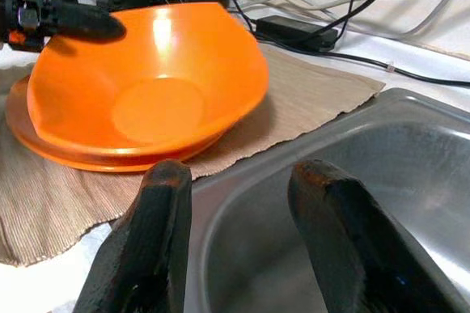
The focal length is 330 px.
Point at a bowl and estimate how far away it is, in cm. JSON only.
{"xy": [153, 76], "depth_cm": 34.9}
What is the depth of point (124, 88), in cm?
33.6
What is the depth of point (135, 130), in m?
0.288
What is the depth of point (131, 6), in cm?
55.8
